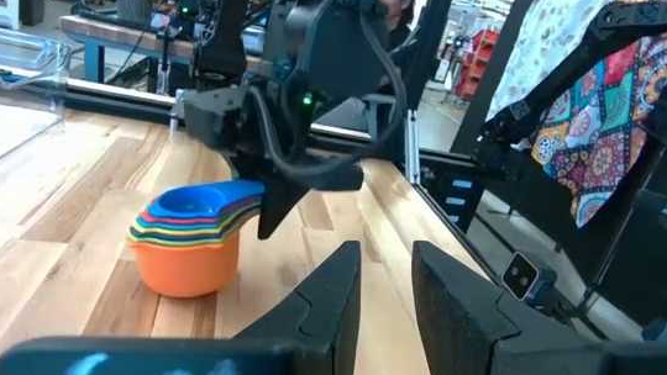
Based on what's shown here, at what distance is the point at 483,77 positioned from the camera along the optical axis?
358.9cm

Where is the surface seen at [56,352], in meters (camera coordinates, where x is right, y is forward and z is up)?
(-0.024, 0.036, -0.014)

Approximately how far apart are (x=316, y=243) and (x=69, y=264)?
236 millimetres

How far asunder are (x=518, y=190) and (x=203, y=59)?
3.103 meters

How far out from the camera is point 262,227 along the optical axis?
1.207 ft

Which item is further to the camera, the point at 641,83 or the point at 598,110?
the point at 598,110

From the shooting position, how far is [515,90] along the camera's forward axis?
3.345 m

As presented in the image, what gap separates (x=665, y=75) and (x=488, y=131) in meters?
1.773

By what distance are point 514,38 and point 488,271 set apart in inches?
138.16

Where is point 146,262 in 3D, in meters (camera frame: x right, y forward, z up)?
(-0.143, 0.313, -0.057)

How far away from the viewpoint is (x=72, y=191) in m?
0.448

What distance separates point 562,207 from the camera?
2.698 m

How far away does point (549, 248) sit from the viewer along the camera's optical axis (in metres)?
2.831

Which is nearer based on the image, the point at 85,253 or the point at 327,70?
the point at 327,70

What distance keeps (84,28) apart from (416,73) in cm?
144.9

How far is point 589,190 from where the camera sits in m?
2.345

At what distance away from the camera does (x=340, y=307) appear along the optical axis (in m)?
0.067

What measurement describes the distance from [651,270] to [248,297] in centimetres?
247.9

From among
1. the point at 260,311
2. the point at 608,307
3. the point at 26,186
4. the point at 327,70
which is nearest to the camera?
the point at 327,70

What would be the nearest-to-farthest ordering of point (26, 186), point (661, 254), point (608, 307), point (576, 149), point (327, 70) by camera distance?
point (327, 70)
point (26, 186)
point (661, 254)
point (608, 307)
point (576, 149)

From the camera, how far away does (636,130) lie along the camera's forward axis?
2.062 m

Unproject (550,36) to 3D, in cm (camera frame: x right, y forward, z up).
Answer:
(167.7, 300.1, 117.1)

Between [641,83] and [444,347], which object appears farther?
[641,83]
